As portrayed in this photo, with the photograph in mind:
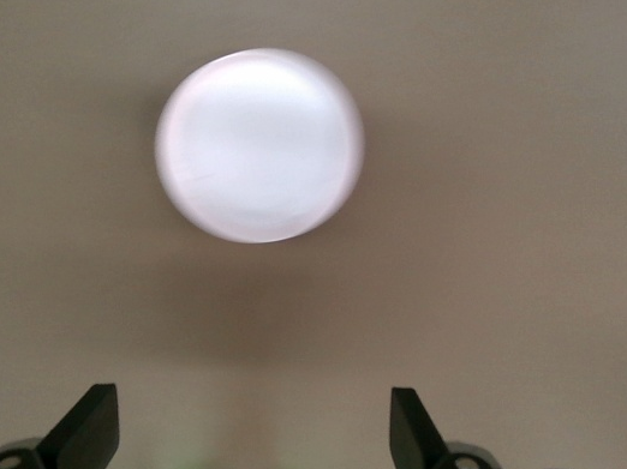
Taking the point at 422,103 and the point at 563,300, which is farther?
the point at 563,300

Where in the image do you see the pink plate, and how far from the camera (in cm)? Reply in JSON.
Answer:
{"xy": [260, 144], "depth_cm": 45.1}

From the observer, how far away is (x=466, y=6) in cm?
42.6

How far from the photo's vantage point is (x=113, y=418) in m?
0.145

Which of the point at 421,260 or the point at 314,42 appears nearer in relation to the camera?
the point at 314,42

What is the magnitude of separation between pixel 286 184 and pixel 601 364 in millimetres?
465

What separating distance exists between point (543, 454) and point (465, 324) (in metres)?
0.254

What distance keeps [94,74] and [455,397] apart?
0.551 m

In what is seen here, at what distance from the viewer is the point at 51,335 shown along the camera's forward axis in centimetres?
50.3

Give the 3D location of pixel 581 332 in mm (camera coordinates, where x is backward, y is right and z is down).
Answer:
(-583, 327, 120)

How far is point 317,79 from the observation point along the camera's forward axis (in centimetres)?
42.5

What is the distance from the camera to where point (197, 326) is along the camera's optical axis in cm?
52.0

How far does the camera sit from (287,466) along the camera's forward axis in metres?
0.611

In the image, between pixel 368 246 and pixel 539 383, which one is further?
pixel 539 383

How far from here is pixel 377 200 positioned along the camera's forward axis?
19.27 inches

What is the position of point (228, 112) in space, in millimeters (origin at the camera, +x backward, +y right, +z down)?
(-435, -80, -116)

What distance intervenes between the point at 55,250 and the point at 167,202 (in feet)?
0.426

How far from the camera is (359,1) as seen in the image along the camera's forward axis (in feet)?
1.357
